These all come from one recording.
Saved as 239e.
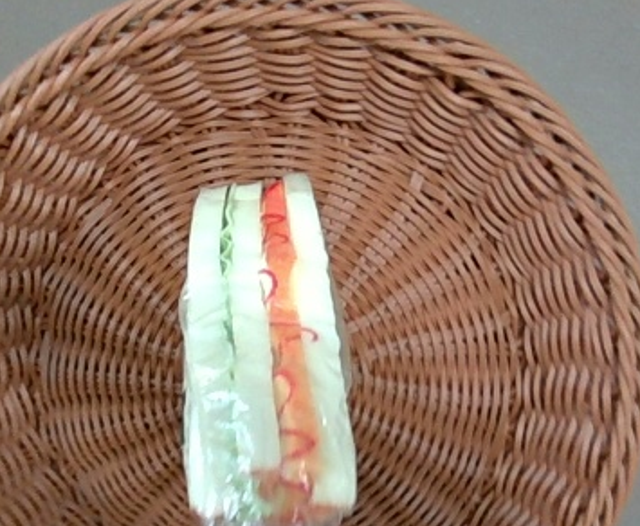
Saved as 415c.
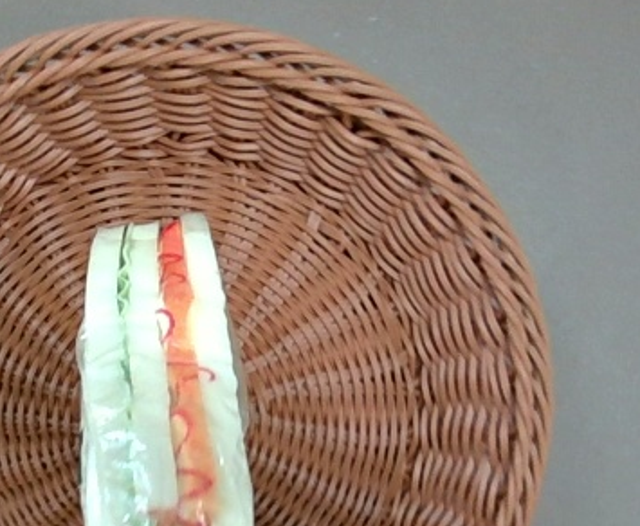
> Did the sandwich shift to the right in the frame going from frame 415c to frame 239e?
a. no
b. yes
b
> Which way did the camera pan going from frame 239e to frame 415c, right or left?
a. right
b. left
a
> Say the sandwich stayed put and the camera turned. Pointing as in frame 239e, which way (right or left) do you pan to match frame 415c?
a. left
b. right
b
